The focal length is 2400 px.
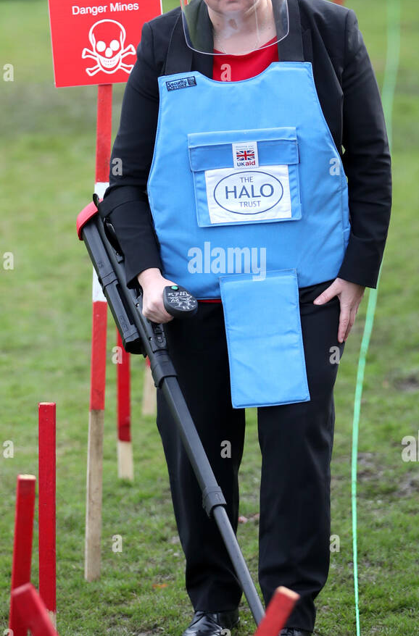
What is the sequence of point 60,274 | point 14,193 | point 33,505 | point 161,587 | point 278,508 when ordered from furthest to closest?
point 14,193 > point 60,274 > point 161,587 > point 278,508 > point 33,505

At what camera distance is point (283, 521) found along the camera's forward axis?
7235mm

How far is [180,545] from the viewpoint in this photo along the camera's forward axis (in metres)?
9.92

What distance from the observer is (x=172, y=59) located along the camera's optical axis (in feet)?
23.6

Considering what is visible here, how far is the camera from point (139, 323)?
734 cm

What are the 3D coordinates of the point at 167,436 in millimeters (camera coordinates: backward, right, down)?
(-7642, -135, 377)

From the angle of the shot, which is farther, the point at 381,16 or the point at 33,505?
the point at 381,16

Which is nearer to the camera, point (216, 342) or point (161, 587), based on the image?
point (216, 342)

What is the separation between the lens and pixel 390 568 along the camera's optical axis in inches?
363

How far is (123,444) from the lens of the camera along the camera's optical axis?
35.5 ft

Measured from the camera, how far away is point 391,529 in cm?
985

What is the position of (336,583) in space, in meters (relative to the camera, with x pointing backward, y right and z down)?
(-9.02, 0.48, 1.00)

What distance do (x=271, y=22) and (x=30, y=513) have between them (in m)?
1.85

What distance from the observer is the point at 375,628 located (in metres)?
8.35

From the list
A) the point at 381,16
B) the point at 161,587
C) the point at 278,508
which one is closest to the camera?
the point at 278,508

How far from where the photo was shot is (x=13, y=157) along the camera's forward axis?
75.2 ft

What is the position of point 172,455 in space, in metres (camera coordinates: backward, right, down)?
(-7.64, -0.12, 0.44)

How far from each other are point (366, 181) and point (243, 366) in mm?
678

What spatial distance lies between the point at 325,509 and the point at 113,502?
333 centimetres

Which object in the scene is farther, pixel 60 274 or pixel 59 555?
pixel 60 274

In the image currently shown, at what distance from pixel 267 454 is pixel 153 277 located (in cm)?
64

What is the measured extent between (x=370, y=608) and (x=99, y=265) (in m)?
1.78

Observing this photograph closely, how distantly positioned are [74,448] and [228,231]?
4.71 m
